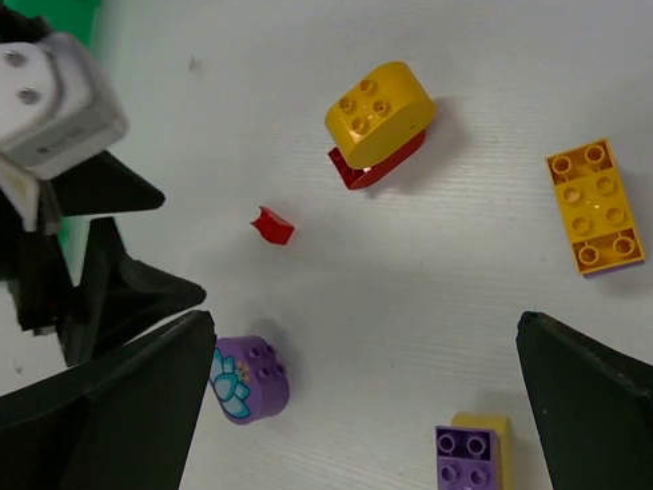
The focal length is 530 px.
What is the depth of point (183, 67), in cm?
45.6
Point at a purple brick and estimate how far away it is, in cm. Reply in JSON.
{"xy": [466, 451], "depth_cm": 27.8}
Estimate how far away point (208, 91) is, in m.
0.44
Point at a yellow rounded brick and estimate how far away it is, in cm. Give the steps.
Position in the image: (386, 110)
Opposite edges: (338, 147), (420, 83)
Size in pixels = sqrt((420 - 338)^2 + (147 - 83)^2) = 104 px
Actual size ≈ 6.0 cm
Depth = focal length * actual size / size in pixels = 530 * 6.0 / 104 = 30.6 cm
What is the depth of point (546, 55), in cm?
31.3
